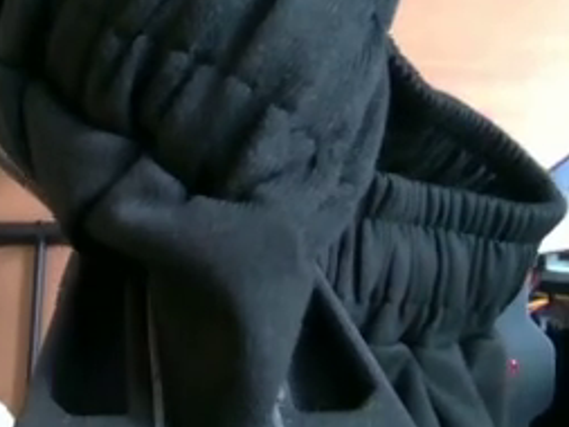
| the spot at pixel (455, 1) distance to camera | 4.7 feet |
| measured depth of the spot at pixel (511, 115) | 4.5 feet |
| depth gap the spot at pixel (554, 88) vs the spot at pixel (556, 326) | 1.1 feet |
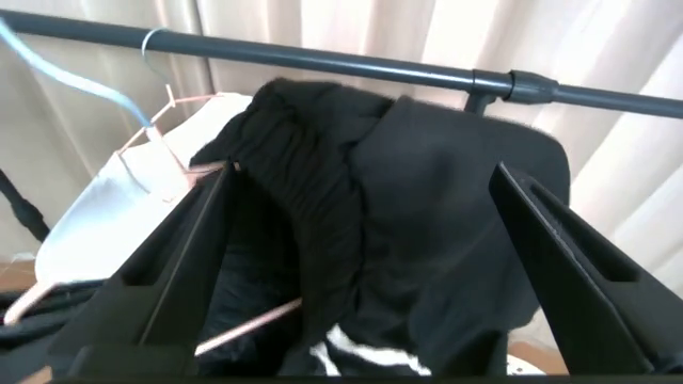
| the spot at pixel (588, 47) distance to camera | 1.8 feet |
| measured depth of the spot at pixel (669, 153) | 2.1 feet |
| depth gap the spot at pixel (18, 165) vs the spot at pixel (207, 83) | 0.8 feet |
